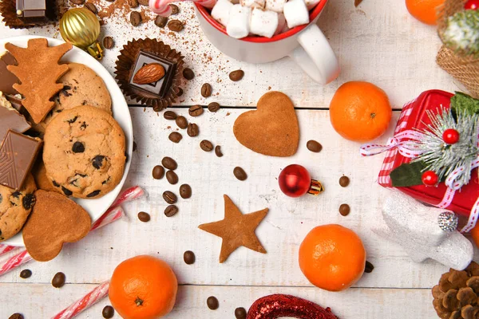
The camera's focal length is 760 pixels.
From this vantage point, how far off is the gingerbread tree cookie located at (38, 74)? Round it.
25 in
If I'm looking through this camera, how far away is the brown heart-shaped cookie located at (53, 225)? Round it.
26 in
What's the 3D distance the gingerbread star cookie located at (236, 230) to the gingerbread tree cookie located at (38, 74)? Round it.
9 in
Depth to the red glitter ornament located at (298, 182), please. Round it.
26 in
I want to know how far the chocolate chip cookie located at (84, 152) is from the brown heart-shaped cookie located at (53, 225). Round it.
3 in
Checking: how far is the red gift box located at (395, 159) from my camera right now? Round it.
26 in
